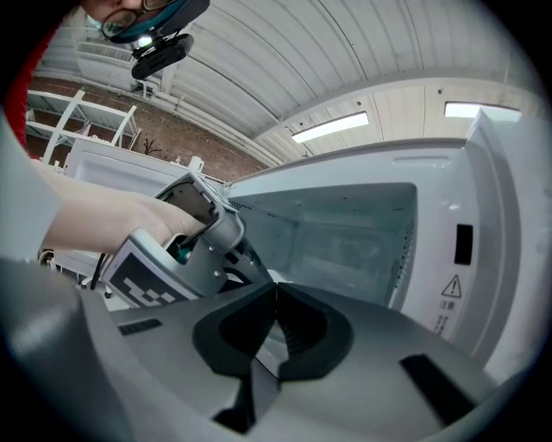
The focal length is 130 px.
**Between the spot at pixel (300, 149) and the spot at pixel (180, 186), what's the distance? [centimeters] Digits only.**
275.9

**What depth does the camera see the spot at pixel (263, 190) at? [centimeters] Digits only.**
15.3

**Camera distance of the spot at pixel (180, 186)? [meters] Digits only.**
0.131

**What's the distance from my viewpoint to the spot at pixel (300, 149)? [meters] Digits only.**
2.450

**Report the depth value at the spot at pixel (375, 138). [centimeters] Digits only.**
157.7

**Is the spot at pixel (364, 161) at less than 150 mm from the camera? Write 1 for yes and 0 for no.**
1

